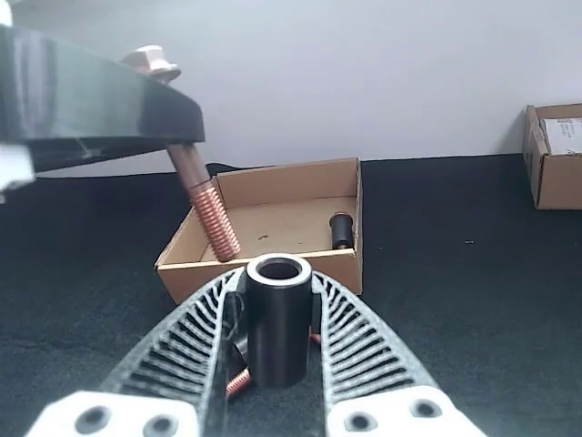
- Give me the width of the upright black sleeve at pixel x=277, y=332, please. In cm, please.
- approx. 1.9 cm
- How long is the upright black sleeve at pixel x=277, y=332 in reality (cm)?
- approx. 4.1 cm
